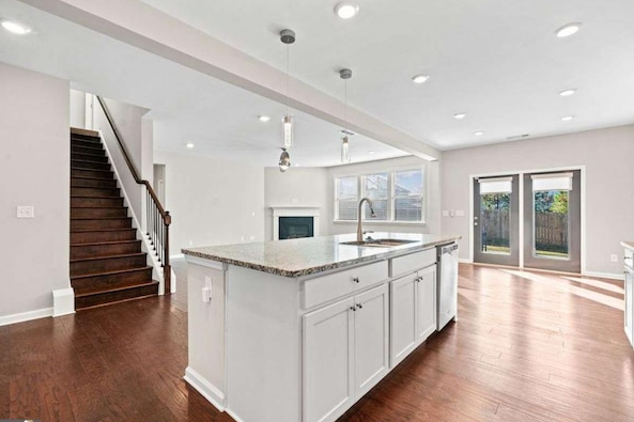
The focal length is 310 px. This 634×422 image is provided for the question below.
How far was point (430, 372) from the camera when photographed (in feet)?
7.40

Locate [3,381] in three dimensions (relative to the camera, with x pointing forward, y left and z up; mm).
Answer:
(2033, 2098, -1146)

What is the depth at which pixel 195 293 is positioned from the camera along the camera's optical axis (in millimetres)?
2053

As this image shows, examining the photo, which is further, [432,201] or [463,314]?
[432,201]

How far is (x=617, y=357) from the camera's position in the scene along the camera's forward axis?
2470mm

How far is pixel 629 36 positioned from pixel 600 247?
4201 millimetres

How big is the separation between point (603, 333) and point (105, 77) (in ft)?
18.4

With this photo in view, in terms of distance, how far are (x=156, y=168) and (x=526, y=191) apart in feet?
26.3

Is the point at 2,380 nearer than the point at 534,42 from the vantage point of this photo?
Yes

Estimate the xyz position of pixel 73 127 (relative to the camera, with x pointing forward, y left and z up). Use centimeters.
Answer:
(643, 510, 174)

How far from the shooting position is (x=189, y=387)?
2013mm

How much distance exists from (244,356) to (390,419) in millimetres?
901

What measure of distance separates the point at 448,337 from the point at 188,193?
6.73 meters

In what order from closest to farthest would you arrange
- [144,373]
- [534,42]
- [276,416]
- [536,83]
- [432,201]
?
[276,416] → [144,373] → [534,42] → [536,83] → [432,201]

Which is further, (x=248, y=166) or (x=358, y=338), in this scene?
(x=248, y=166)

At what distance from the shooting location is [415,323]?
2.45 m

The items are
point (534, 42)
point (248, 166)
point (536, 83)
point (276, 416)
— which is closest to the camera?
point (276, 416)

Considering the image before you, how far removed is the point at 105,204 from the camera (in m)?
4.96

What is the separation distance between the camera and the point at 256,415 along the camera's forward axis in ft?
5.25

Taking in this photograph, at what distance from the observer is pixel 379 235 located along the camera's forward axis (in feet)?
11.5

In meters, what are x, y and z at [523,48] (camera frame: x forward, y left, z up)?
(2.72, -1.80, 1.41)

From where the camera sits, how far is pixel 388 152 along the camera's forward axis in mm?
7277

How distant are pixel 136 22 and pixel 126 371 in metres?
2.42
